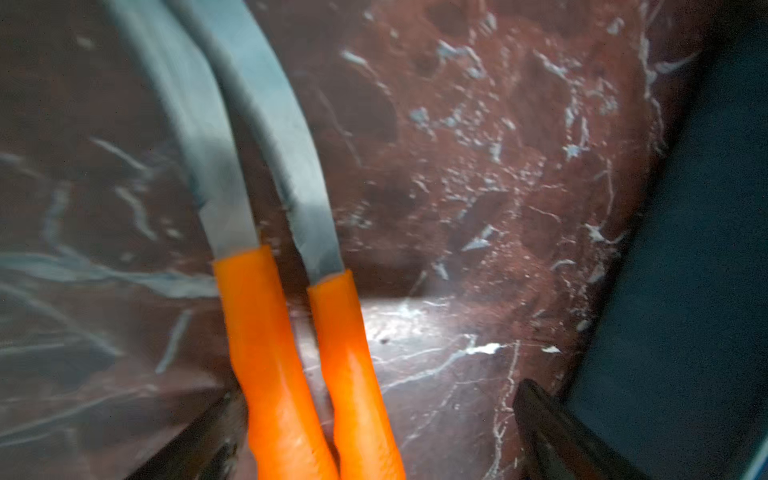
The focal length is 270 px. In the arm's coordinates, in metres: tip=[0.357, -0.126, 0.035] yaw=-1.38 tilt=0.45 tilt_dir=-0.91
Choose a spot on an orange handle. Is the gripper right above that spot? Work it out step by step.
Orange handle: pixel (286, 441)
Spot straight below the gripper: (382, 388)
Gap right in the image ≈ -0.034 m
Gap up in the image ≈ -0.005 m
Image right, in the arm's axes = (cos(yaw), sin(yaw)) = (cos(-1.38), sin(-1.38)) = (0.190, -0.982)
Image up, in the arm's axes = (-sin(yaw), cos(yaw)) = (0.982, 0.190)
Move = gap right × image right + gap up × image up = -0.034 × (0.190, -0.982) + (-0.005) × (0.982, 0.190) = (-0.011, 0.032) m
Target = tip + move = (0.357, -0.126) + (-0.011, 0.032) = (0.346, -0.094) m
Length of the move = √((-0.011)² + 0.032²) = 0.034 m
Lined up (within 0.02 m)? 0.034 ≥ 0.02, so no
